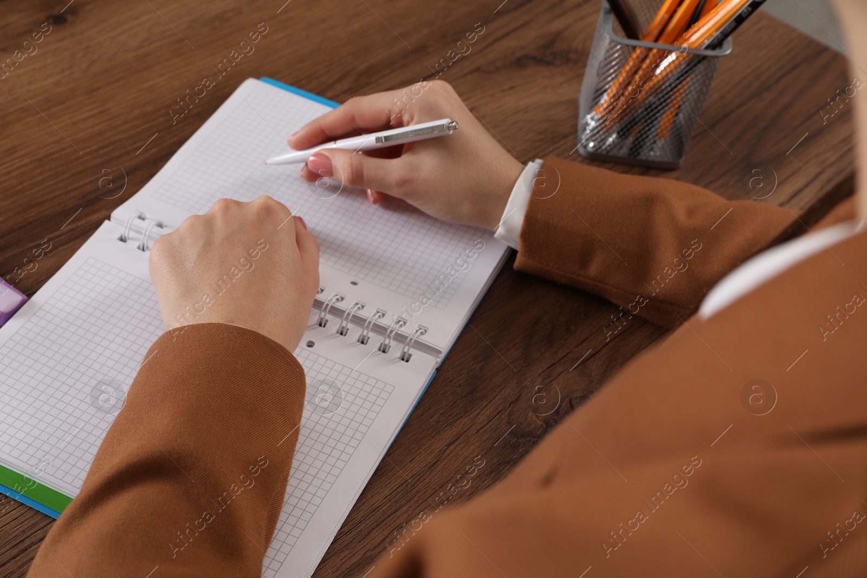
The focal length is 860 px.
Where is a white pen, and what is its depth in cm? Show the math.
Position in the image: (373, 140)
Edge pixels: (265, 162), (456, 124)
Size in pixels = sqrt((456 - 265)^2 + (162 - 124)^2) = 195 px
Physical size ≈ 13.3 cm
Distance = focal length * physical size / size in pixels = 860 * 13.3 / 195 = 58.7 cm
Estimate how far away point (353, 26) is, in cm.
72.6
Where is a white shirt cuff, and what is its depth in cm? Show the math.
Position in the image: (518, 206)
Edge pixels: (505, 242), (537, 158)
Size in pixels = sqrt((537 - 505)^2 + (242 - 158)^2) = 90 px
Physical size ≈ 6.3 cm
Distance = focal length * physical size / size in pixels = 860 * 6.3 / 90 = 60.2 cm
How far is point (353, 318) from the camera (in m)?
0.559
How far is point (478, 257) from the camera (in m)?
0.596
